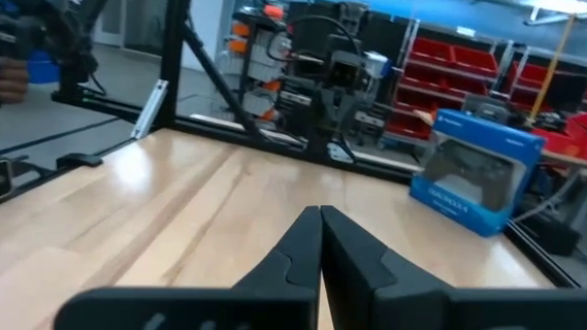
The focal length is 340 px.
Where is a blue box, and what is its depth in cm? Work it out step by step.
Location: (482, 156)
Endpoints: (456, 221), (493, 123)
Apparent size = √((493 - 456)² + (221 - 123)²) = 105 px
Real size ≈ 17.9 cm
Distance from the camera = focal length · real size / apparent size = 340 · 17.9 / 105 = 58.0 cm
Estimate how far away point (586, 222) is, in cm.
286.9
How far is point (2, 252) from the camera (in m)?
0.311
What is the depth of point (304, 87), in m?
0.536
